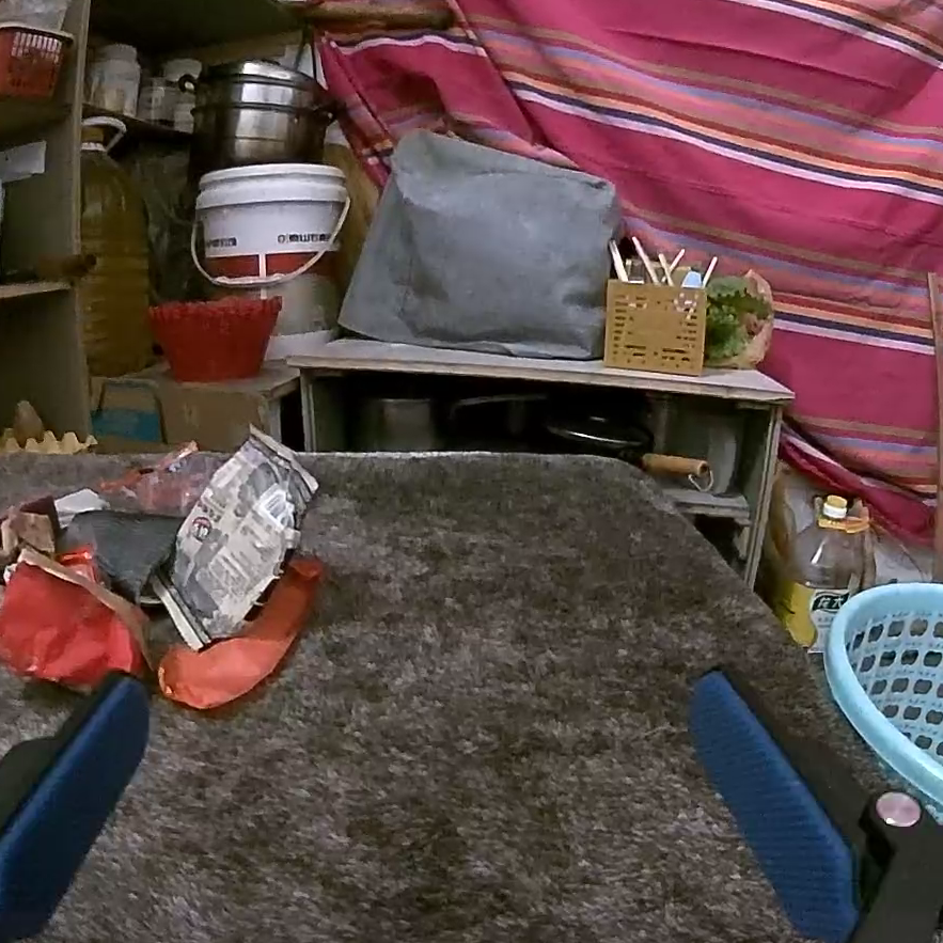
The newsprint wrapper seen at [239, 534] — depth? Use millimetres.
365 mm or so.
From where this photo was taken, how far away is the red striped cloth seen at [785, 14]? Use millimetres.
The camera is 906 mm from the red striped cloth seen at [785, 14].
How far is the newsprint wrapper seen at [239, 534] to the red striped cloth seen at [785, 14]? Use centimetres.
Best guess: 137.6 cm.
